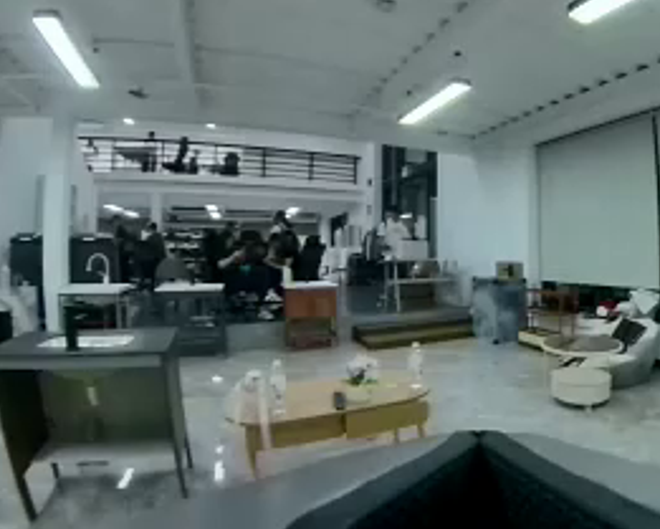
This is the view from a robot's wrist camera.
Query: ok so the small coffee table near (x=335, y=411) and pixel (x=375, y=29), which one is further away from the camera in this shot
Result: pixel (x=375, y=29)
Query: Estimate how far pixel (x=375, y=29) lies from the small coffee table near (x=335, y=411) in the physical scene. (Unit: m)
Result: 2.73
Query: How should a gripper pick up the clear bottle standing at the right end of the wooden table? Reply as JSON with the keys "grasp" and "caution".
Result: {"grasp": "close around the middle of the body from the side", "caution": "squeeze gently and keep it upright"}
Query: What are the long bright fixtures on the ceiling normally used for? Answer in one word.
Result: Lighting
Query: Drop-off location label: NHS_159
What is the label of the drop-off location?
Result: NHS_159
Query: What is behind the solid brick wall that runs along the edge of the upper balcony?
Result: It's an open railing, not brick.
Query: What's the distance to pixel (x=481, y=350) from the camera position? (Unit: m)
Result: 4.09
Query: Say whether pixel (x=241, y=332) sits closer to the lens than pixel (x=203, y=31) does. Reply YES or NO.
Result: NO
